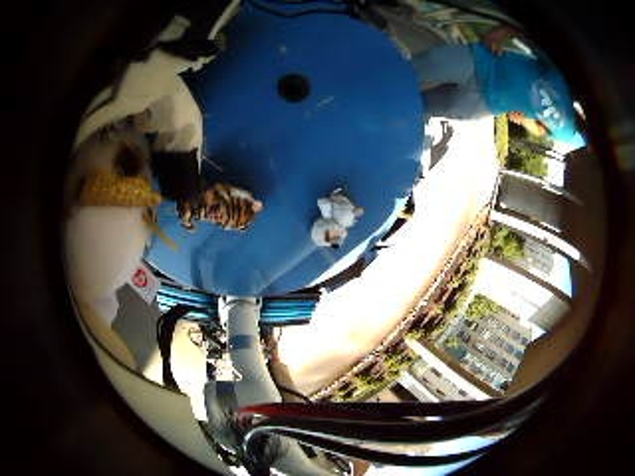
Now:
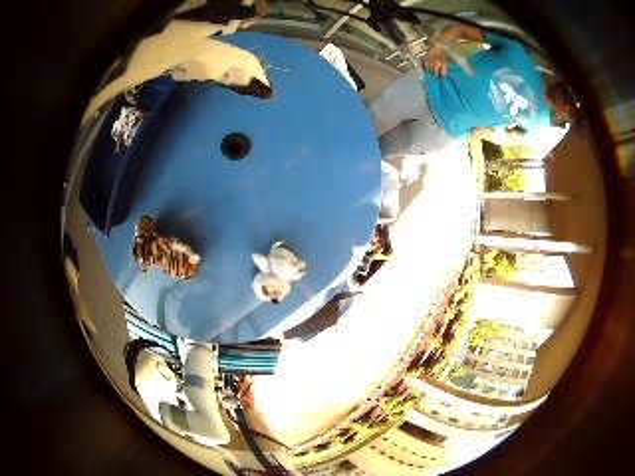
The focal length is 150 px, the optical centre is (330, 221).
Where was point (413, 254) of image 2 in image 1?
[430, 217]
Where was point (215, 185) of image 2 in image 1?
[272, 128]
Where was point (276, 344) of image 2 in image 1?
[317, 292]
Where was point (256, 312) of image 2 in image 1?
[308, 260]
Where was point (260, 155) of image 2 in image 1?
[318, 100]
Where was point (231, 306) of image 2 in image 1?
[284, 255]
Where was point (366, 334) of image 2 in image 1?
[378, 289]
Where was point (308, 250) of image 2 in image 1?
[360, 199]
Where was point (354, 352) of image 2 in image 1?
[365, 305]
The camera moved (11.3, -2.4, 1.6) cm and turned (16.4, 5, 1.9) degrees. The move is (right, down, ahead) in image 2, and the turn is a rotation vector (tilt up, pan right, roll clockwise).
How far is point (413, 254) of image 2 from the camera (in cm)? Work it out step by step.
In image 1: (430, 217)
Lens distortion: too large to triangulate
Depth by eye: about 277.9 cm
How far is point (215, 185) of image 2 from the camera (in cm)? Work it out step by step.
In image 1: (272, 128)
Lens distortion: too large to triangulate
Depth by eye: about 28.5 cm
